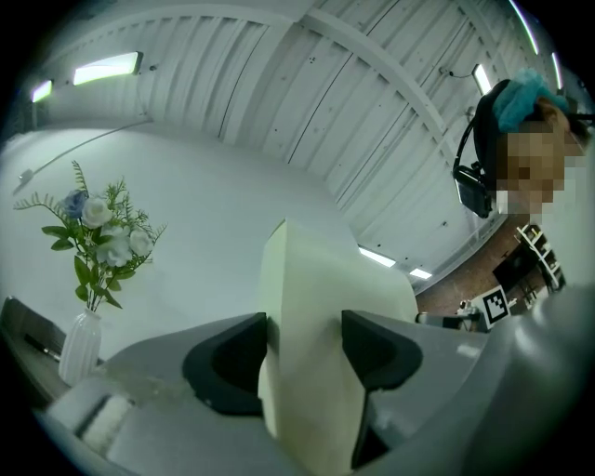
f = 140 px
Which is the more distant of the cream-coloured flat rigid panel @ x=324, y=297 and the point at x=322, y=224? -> point at x=322, y=224
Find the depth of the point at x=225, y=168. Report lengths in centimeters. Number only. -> 67.6
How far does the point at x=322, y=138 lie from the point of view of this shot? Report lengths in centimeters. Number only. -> 117.2
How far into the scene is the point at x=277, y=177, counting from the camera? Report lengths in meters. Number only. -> 0.913
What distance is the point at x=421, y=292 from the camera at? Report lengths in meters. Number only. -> 3.710
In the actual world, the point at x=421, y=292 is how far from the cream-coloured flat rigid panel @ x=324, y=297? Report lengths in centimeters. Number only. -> 562.0
